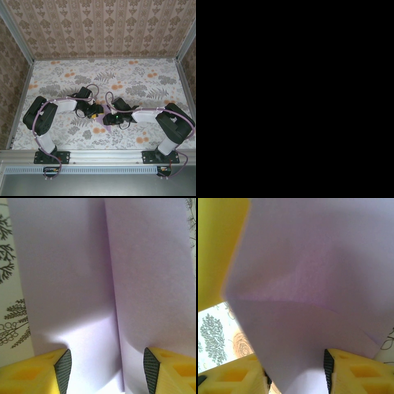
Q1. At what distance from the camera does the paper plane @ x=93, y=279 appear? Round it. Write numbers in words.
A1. Nine centimetres

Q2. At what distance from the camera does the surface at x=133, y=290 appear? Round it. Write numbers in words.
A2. Nine centimetres

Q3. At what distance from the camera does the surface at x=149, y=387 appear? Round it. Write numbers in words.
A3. Eight centimetres

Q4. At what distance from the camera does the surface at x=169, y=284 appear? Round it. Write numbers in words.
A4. Eight centimetres

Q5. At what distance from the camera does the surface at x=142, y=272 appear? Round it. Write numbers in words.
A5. Eight centimetres

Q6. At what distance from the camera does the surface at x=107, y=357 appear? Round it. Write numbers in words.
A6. Thirteen centimetres

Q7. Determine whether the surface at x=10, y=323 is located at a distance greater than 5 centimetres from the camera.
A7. Yep

